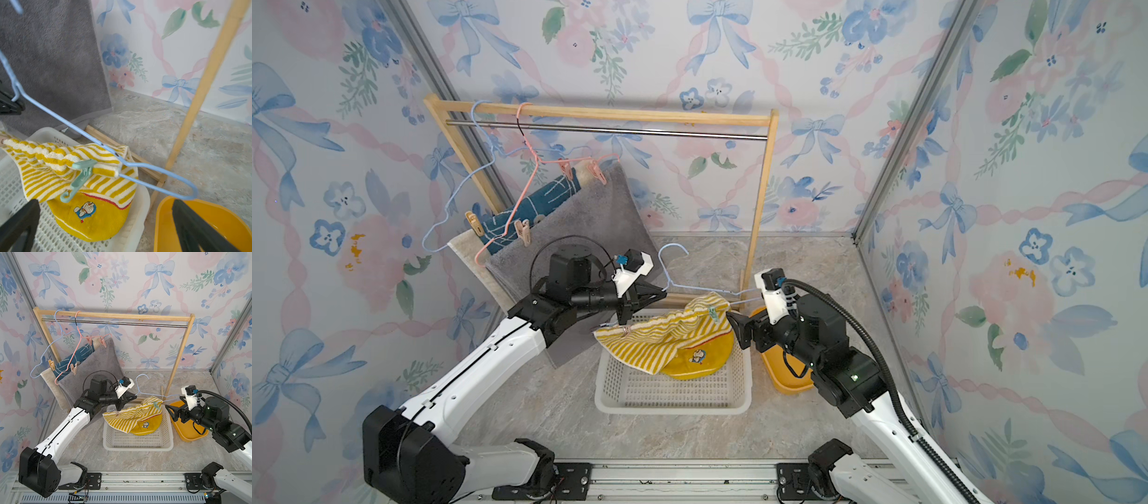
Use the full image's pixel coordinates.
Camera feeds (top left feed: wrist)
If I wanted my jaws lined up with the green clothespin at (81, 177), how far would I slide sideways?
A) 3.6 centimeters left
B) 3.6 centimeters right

A)

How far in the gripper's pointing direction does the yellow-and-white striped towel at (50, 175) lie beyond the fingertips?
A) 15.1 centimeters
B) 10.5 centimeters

B)

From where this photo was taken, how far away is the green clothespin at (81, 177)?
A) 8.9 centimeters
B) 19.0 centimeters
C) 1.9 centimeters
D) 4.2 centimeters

B)

